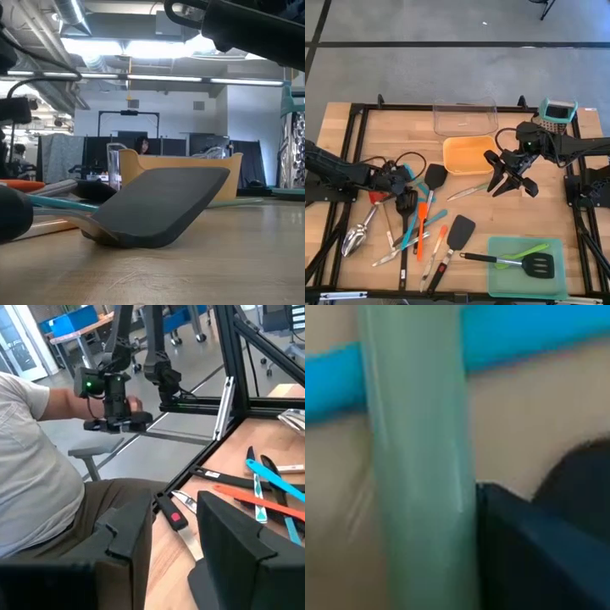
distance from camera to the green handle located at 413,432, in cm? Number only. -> 10.3
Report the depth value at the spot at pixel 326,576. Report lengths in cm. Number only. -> 11.3
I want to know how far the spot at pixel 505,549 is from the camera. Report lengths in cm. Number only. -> 9.5
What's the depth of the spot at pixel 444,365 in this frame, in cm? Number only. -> 10.5
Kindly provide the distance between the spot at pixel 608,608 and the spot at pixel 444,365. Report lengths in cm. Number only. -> 4.8
